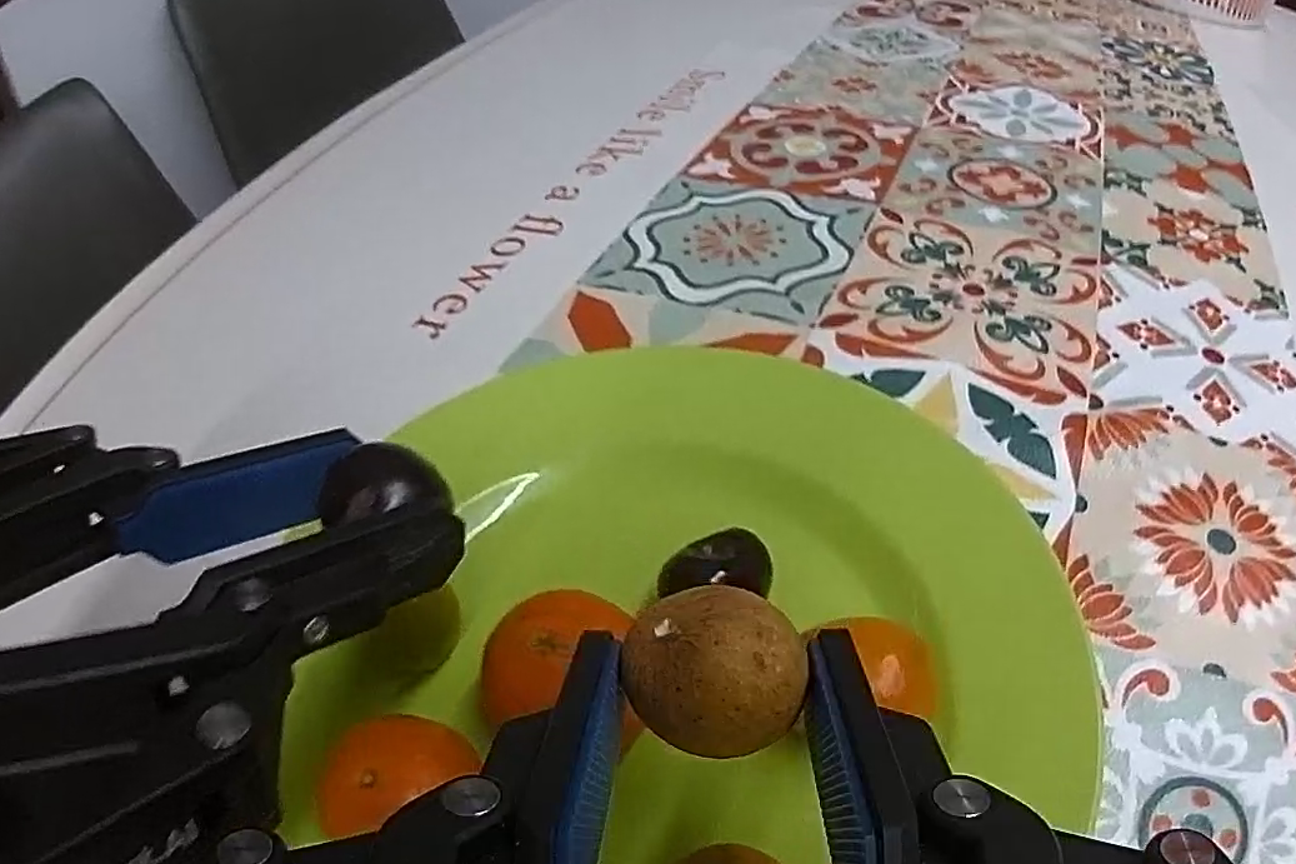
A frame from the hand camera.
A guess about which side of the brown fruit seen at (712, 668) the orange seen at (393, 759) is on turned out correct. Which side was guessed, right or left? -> left
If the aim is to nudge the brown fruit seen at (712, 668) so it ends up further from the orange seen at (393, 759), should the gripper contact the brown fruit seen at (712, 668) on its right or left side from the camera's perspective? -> left
